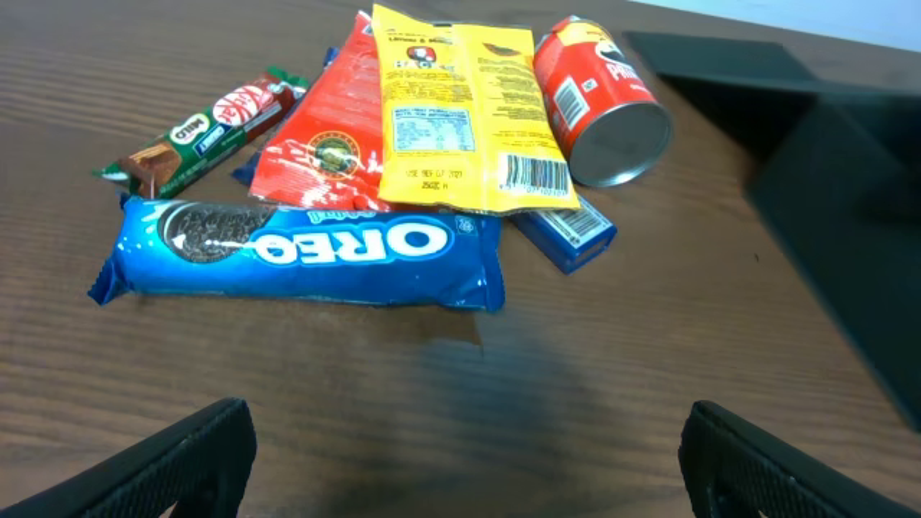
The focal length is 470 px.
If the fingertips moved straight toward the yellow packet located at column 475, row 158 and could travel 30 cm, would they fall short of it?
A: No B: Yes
A
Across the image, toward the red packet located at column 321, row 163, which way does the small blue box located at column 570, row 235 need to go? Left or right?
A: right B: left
B
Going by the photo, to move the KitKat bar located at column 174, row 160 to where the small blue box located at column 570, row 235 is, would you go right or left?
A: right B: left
A
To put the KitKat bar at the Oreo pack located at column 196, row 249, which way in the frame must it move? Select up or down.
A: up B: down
B
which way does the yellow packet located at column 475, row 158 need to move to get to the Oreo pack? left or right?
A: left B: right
A
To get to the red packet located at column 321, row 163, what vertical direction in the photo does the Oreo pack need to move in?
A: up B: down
A
